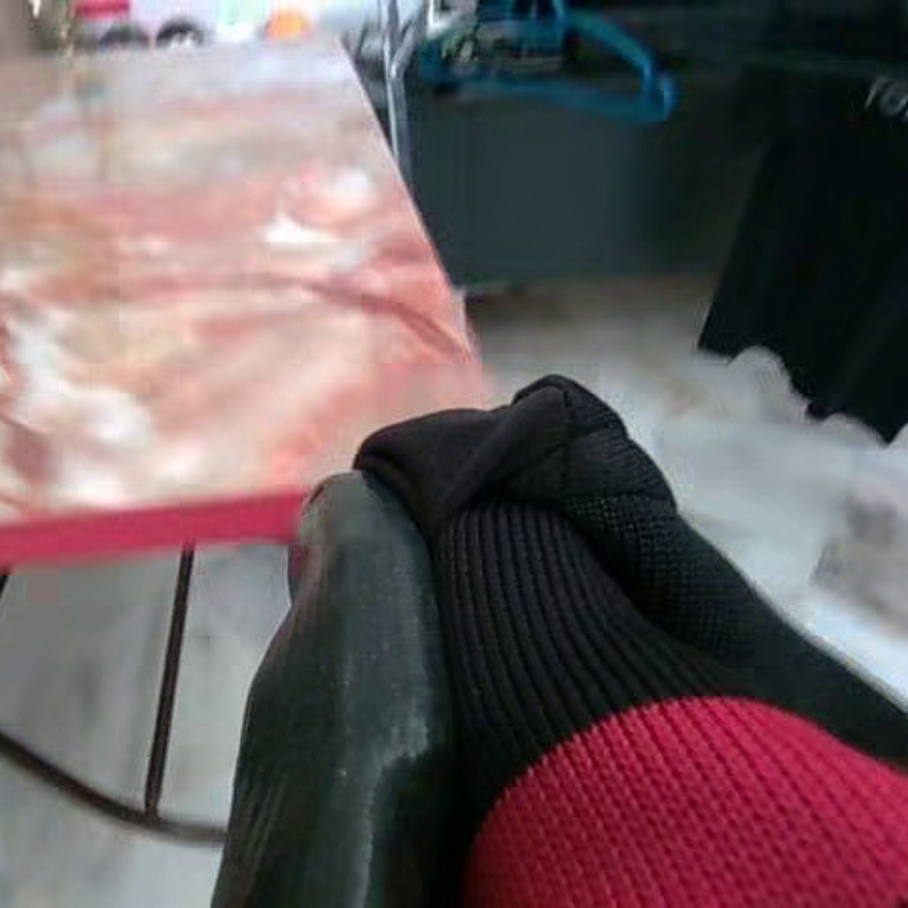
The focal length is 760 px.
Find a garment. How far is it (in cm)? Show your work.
Pixel: (850, 244)
Opposite edges: (817, 415), (904, 82)
Size in the image = √((904 - 817)² + (415 - 82)²) = 344 px
Actual size ≈ 45.8 cm
Distance = focal length × actual size / size in the image = 760 × 45.8 / 344 = 101.2 cm
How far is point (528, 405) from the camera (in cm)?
8.0
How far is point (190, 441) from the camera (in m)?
0.23
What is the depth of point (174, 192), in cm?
42.1
